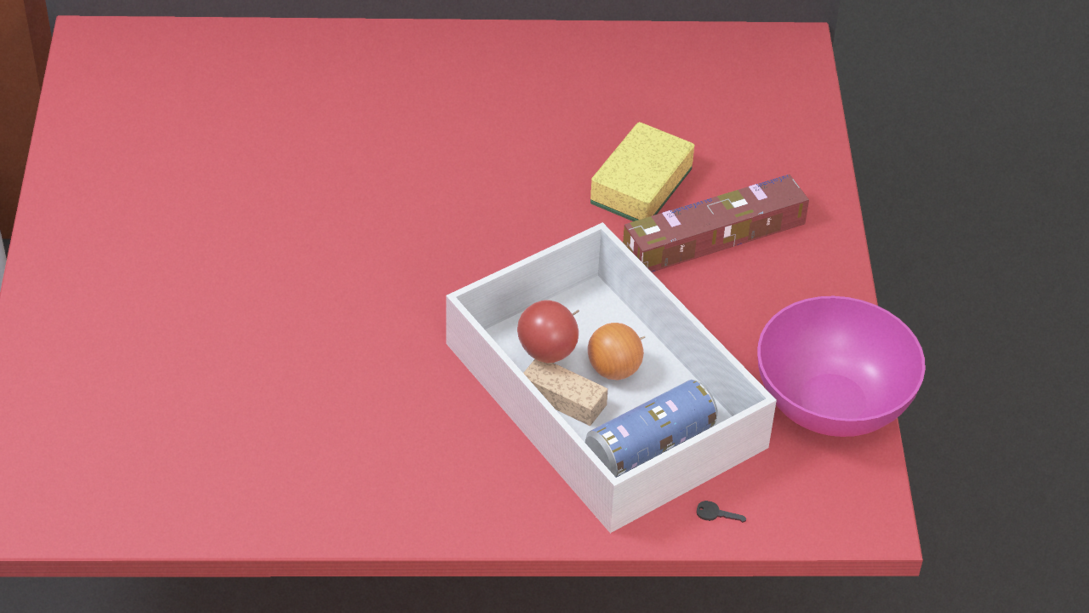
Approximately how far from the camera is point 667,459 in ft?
6.926

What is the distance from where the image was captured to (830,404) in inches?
88.82

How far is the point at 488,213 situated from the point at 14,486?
61.6 centimetres

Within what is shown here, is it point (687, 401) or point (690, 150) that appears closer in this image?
point (687, 401)

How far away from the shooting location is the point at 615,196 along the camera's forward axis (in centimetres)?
242.5

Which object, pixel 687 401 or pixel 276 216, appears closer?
pixel 687 401

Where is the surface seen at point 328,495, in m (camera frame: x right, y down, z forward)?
(-0.215, 0.189, 2.159)

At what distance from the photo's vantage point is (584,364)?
228.5cm

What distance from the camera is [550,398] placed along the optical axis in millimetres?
2233

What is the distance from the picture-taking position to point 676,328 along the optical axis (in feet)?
7.440

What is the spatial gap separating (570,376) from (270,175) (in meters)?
0.469

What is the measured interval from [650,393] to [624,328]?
0.076 meters

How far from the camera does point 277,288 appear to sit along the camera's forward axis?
235.2cm

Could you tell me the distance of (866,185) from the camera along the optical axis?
11.226 feet

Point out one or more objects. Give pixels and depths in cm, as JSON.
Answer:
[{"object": "sponge", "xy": [641, 173], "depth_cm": 243.6}, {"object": "key", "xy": [714, 512], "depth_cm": 215.5}]

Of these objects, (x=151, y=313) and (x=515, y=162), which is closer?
(x=151, y=313)

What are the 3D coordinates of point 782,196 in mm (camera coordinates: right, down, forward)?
(266, -123, 2417)

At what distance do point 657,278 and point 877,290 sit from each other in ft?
3.482
